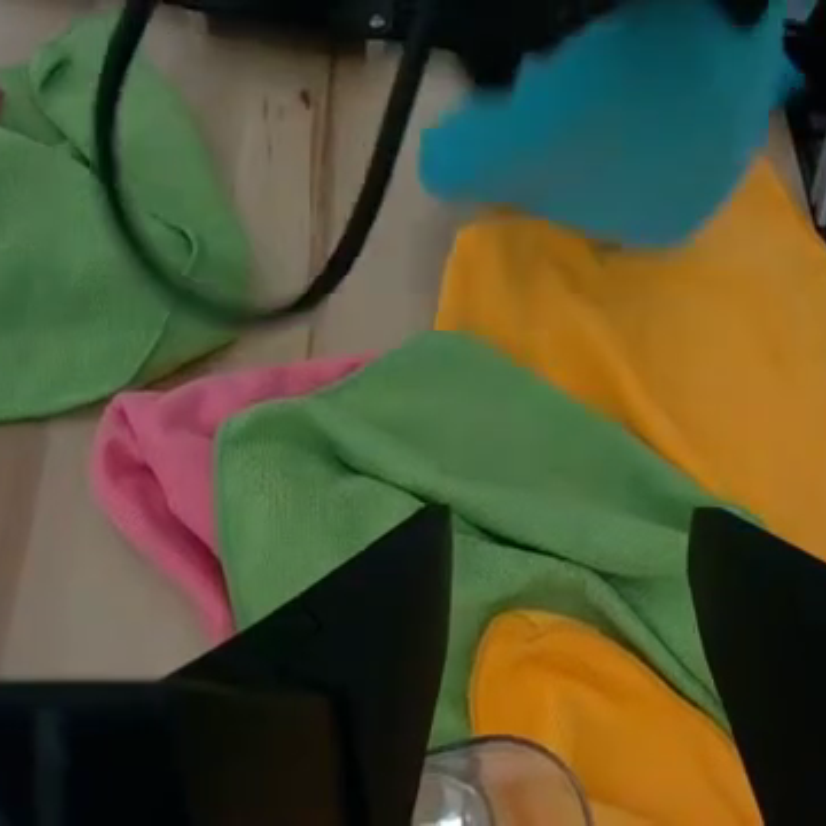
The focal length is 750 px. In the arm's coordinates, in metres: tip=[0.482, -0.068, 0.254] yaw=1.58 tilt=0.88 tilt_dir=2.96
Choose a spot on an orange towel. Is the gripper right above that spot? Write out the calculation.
Orange towel: at (565, 691)
Going straight down, the gripper lands at: (415, 734)
Error right in the image ≈ 0.063 m
Error up in the image ≈ 0.017 m
Image right, in the arm's axes = (cos(yaw), sin(yaw)) = (cos(1.58), sin(1.58)) = (-0.009, 1.000)
Image up, in the arm's axes = (-sin(yaw), cos(yaw)) = (-1.000, -0.009)
Move = error right · image right + error up · image up = 0.063 · (-0.009, 1.000) + 0.017 · (-1.000, -0.009) = (-0.018, 0.063) m
New position = tip + move = (0.482, -0.068) + (-0.018, 0.063) = (0.464, -0.005) m
Length of the move = √((-0.018)² + 0.063²) = 0.066 m
Lined up (within 0.02 m)? 0.066 ≥ 0.02, so no
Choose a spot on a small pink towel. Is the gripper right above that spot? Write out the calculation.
Small pink towel: at (157, 425)
Going straight down, the gripper lands at: (415, 734)
Error right in the image ≈ -0.121 m
Error up in the image ≈ 0.111 m
Image right, in the arm's axes = (cos(yaw), sin(yaw)) = (cos(1.58), sin(1.58)) = (-0.009, 1.000)
Image up, in the arm's axes = (-sin(yaw), cos(yaw)) = (-1.000, -0.009)
Move = error right · image right + error up · image up = -0.121 · (-0.009, 1.000) + 0.111 · (-1.000, -0.009) = (-0.110, -0.122) m
New position = tip + move = (0.482, -0.068) + (-0.110, -0.122) = (0.372, -0.190) m
Length of the move = √((-0.110)² + (-0.122)²) = 0.164 m
Lined up (within 0.02 m)? 0.164 ≥ 0.02, so no
